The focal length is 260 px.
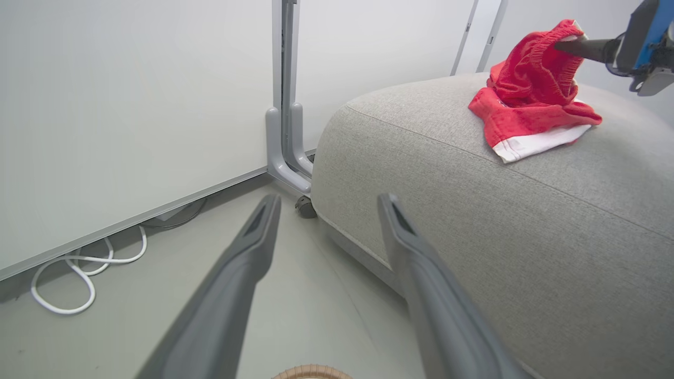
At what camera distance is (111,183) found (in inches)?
17.46

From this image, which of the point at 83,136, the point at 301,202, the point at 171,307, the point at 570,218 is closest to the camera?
the point at 570,218

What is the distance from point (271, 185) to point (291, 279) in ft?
1.085

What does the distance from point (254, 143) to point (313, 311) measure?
0.416 metres

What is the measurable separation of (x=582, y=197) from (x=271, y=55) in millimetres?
592

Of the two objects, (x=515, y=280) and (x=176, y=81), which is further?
(x=176, y=81)

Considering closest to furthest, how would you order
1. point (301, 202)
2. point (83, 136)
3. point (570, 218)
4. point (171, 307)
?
1. point (570, 218)
2. point (83, 136)
3. point (171, 307)
4. point (301, 202)

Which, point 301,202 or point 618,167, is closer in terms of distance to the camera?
point 618,167

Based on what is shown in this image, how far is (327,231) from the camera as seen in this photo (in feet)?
1.712

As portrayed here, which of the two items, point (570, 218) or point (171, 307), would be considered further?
point (171, 307)

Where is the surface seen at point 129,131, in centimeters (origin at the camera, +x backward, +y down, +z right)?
(-43.1, -8.9, -36.0)

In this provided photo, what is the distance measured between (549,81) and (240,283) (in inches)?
16.63

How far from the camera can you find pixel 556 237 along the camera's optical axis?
24.5 cm

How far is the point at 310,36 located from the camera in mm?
623

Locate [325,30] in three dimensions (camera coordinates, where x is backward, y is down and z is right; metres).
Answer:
(-0.648, -0.390, -0.029)

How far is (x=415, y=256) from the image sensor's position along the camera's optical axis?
67mm

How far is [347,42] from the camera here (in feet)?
2.359

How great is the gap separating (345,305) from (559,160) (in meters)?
0.401

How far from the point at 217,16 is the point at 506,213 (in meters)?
0.553

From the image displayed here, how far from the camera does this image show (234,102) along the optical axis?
0.556 meters

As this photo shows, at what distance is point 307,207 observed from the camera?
0.654 m

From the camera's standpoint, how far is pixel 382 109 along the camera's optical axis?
391 mm

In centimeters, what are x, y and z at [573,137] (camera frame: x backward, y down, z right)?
(-28.7, -5.3, 27.4)
